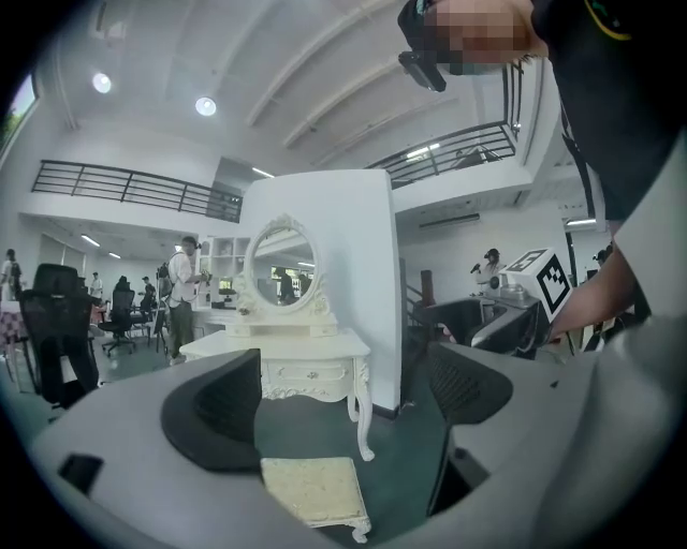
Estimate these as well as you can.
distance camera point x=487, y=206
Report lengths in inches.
90.0in.

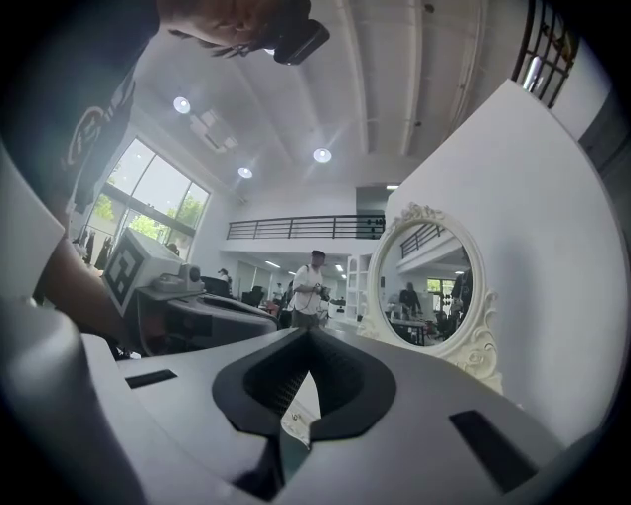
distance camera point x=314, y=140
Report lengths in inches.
153.3in.

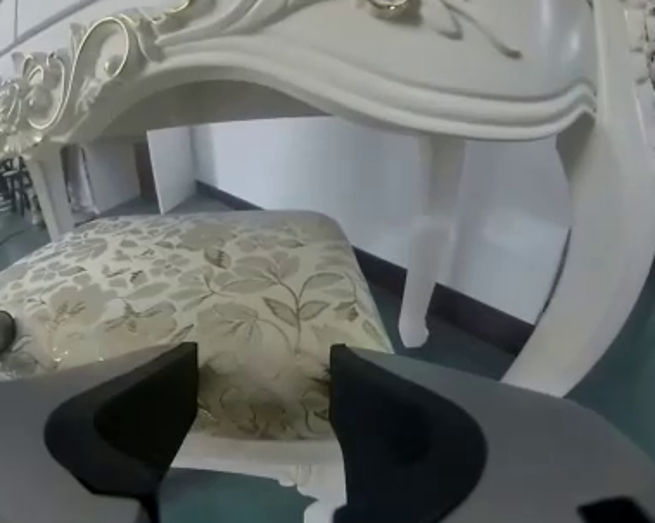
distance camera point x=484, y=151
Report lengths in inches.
23.0in.

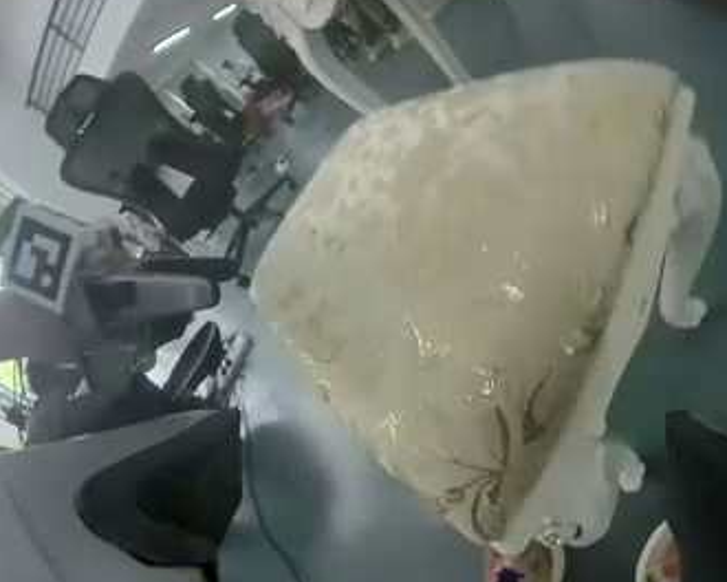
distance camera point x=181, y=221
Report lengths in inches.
58.0in.

